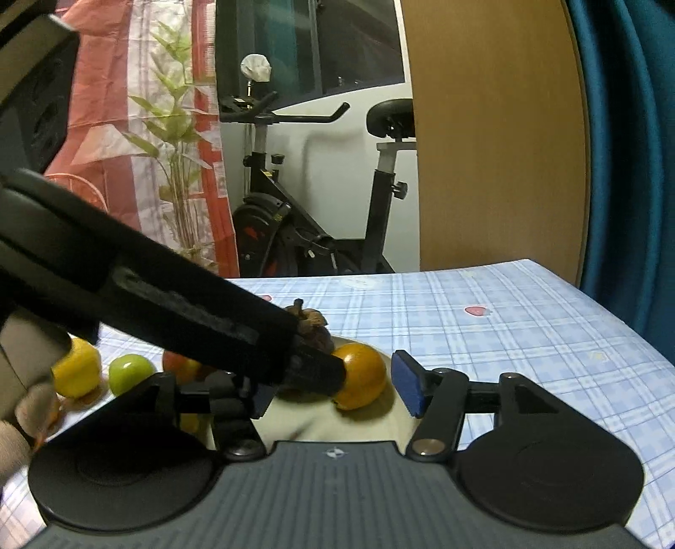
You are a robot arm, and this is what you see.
distance camera the spot at pixel (253, 287)
Report lengths in mm.
Answer: 449 mm.
Does the camera see the spot at pixel (495, 351) at a greater distance than the spot at pixel (185, 77)?
Answer: Nope.
In this picture, how far from the camera is the spot at pixel (317, 40)? Report lengths in mm.
Answer: 1241 mm.
Which would the camera see as farther away: the spot at pixel (395, 419) or the spot at pixel (379, 62)?
Answer: The spot at pixel (379, 62).
